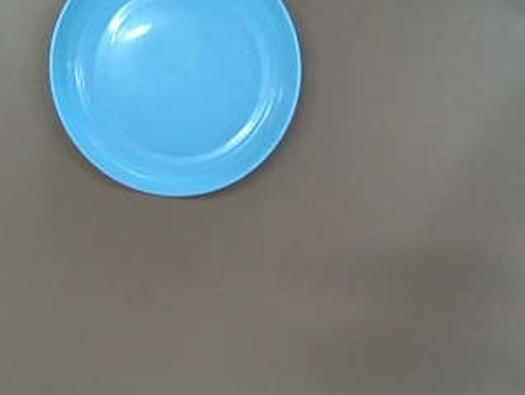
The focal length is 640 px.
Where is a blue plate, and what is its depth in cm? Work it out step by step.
Location: (175, 55)
Edge pixels: (50, 68), (299, 68)
Span in pixels = 299 - 50 = 249 px
Physical span ≈ 19.9 cm
Depth = focal length · physical span / span in pixels = 640 · 19.9 / 249 = 51.1 cm
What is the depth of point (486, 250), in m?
0.555
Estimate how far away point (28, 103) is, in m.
0.530
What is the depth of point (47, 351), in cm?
56.3
